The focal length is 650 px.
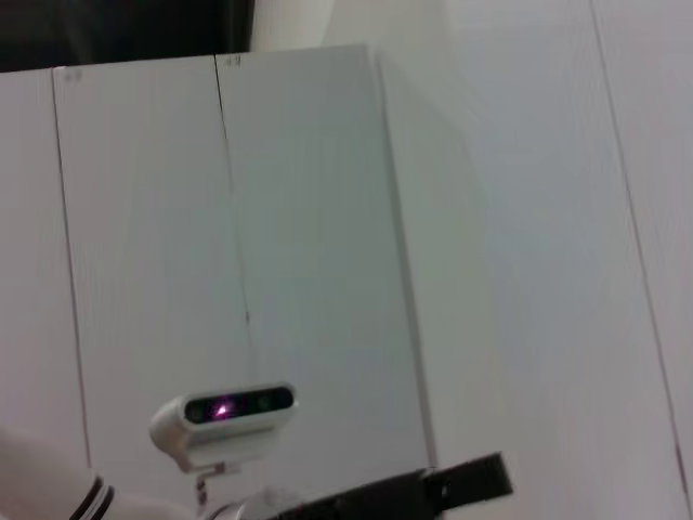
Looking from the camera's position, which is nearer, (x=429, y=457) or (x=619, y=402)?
(x=619, y=402)

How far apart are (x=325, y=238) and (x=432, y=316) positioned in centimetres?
27.8

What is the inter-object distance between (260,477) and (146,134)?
72.3 cm

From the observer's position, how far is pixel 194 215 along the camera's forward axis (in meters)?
1.315

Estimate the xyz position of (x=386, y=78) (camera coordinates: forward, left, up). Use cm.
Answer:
(137.3, -6.7, 38.4)

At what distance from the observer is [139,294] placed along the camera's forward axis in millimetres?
1295

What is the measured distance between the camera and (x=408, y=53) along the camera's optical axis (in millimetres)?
1242

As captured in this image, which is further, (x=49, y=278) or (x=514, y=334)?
(x=49, y=278)

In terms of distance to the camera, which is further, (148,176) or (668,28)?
(148,176)

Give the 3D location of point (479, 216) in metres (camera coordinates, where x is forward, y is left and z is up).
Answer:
(1.062, -0.203, 0.075)

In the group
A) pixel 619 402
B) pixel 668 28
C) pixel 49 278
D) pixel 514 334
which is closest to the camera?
pixel 668 28

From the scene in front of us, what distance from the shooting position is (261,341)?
134.7cm

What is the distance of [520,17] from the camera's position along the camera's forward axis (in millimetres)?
870

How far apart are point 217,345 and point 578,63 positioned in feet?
2.862

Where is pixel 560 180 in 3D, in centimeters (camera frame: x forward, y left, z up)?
(83.8, -26.3, 10.4)

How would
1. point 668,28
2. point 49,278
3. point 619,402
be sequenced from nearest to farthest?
point 668,28, point 619,402, point 49,278

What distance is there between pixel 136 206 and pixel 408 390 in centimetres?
67.2

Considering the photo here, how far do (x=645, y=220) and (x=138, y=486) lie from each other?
1.062 metres

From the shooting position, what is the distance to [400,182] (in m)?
1.377

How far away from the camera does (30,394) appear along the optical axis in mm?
1256

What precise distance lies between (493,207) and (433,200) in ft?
0.726

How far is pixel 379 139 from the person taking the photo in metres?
1.407

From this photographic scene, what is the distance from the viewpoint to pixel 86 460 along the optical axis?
1280 mm
